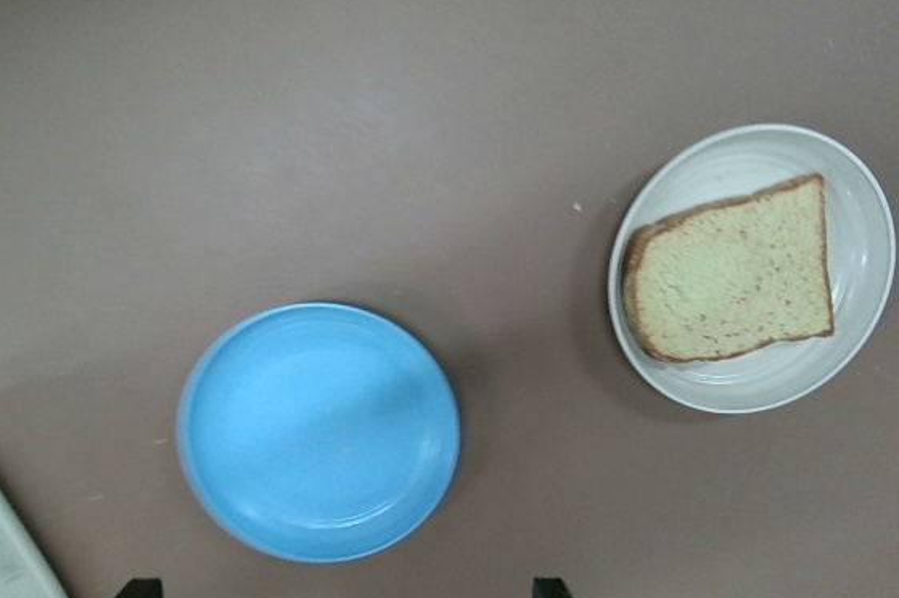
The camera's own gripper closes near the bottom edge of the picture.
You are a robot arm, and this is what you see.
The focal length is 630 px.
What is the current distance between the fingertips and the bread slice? 15.1 in
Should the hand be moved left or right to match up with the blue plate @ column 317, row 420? left
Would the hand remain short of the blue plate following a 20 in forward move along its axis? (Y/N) N
